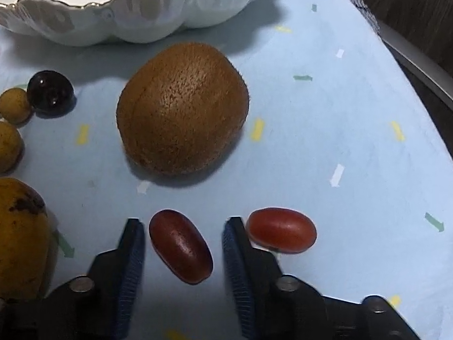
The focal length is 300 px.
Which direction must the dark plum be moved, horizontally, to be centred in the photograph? right
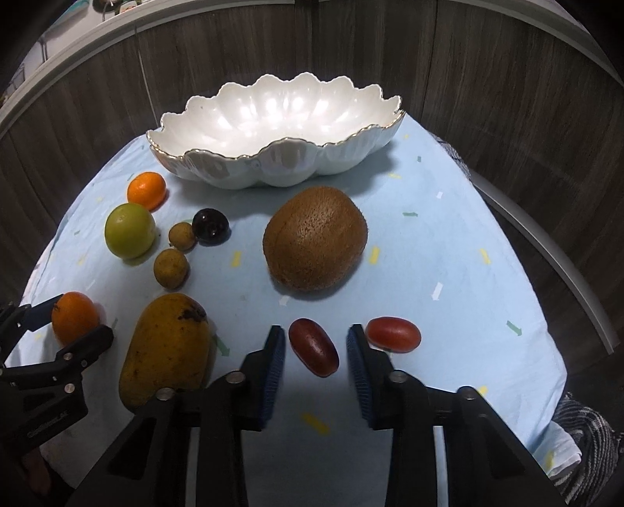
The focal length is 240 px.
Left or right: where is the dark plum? left
